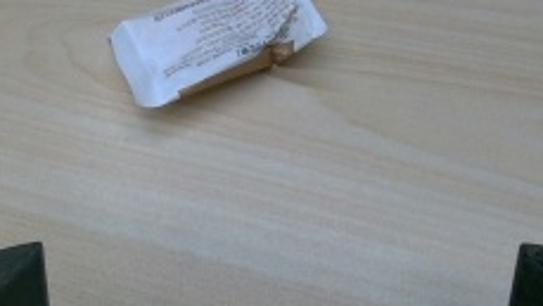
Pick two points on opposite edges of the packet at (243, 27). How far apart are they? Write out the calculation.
Physical span ≈ 6.2 cm
Edge pixels: (122, 70), (312, 3)
Span in the image = √((312 - 122)² + (70 - 3)²) = 201 px
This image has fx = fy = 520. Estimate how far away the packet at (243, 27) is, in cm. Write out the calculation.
Distance from the camera = focal length × physical span / span in the image = 520 × 6.2 / 201 = 16.0 cm
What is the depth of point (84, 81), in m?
0.166
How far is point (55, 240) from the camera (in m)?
0.140
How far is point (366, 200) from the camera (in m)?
0.139
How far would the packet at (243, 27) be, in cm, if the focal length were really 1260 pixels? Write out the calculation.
Distance from the camera = focal length × physical span / span in the image = 1260 × 6.2 / 201 = 38.9 cm
